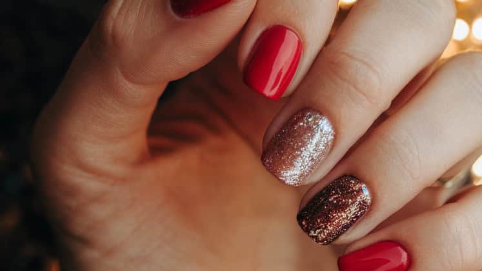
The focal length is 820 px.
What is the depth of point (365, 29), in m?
0.147
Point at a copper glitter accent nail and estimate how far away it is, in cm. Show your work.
Location: (299, 146)
Opposite edges: (275, 177), (323, 115)
Size in pixels = sqrt((323 - 275)^2 + (177 - 115)^2) = 78 px
Real size: about 1.4 cm
Distance = focal length * real size / size in pixels = 820 * 1.4 / 78 = 14.7 cm
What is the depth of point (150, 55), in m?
0.139
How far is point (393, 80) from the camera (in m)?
0.147
